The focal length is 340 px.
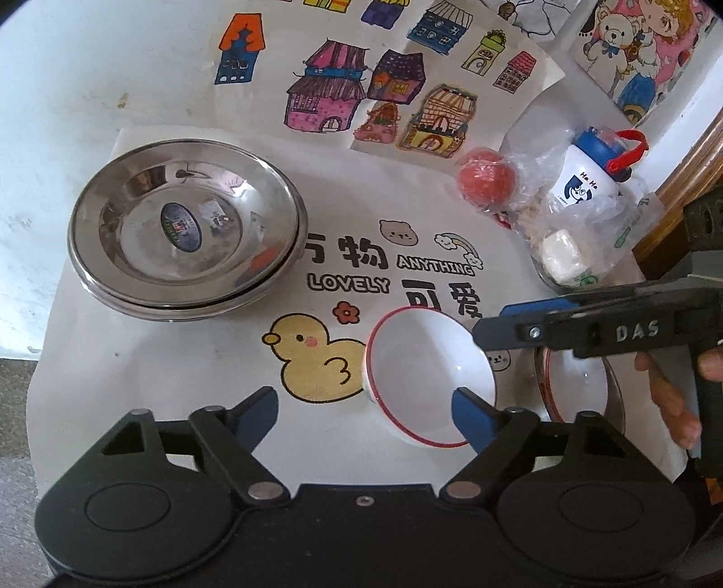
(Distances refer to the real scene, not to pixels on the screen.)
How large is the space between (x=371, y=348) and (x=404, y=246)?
143 mm

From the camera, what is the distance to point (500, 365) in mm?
264

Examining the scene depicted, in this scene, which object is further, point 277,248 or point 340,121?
point 340,121

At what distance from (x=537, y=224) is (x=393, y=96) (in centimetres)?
22.7

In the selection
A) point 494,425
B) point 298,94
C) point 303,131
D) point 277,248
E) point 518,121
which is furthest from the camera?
point 518,121

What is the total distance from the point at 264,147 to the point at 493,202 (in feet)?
0.881

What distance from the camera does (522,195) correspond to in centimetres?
37.2

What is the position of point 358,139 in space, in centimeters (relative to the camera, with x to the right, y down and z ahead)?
(-0.8, -19.9, 35.4)

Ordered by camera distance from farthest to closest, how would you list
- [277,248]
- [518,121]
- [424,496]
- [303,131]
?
[518,121]
[303,131]
[277,248]
[424,496]

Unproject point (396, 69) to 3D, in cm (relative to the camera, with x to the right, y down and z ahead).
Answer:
(3.3, -25.0, 28.3)

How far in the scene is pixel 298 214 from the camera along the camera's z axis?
0.224m

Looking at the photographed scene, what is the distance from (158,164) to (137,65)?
141 millimetres

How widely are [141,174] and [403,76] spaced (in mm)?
272

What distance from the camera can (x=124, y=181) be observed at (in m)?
0.185

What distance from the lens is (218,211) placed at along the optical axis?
8.83 inches

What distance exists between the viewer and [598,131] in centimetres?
34.2

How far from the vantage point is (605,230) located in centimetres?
32.1

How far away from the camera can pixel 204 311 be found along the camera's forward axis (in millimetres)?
160

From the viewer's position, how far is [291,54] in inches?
9.87

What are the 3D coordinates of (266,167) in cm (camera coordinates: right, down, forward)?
(-7.6, -11.2, 23.7)

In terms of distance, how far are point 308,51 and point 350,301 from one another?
24.8 cm

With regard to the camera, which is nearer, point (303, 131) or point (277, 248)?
point (277, 248)

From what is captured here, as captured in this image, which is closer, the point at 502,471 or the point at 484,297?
the point at 502,471
